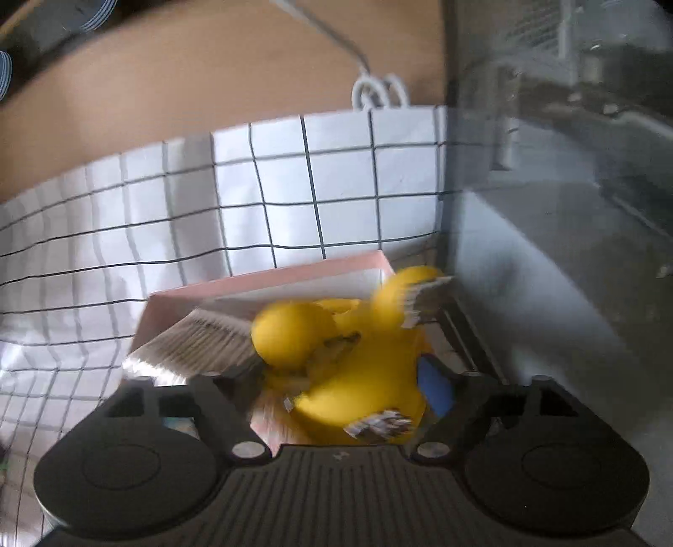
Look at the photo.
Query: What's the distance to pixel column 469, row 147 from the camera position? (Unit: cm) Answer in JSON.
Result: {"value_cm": 20.0}
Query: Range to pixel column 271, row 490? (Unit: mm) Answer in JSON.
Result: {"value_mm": 45}
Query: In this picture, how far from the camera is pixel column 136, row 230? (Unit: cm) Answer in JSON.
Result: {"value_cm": 24.0}
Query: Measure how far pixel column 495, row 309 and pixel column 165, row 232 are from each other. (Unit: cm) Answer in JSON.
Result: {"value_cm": 28.1}
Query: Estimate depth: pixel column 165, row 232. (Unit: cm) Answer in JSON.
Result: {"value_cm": 24.5}
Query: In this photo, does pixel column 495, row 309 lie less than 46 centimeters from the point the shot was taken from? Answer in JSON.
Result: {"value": true}
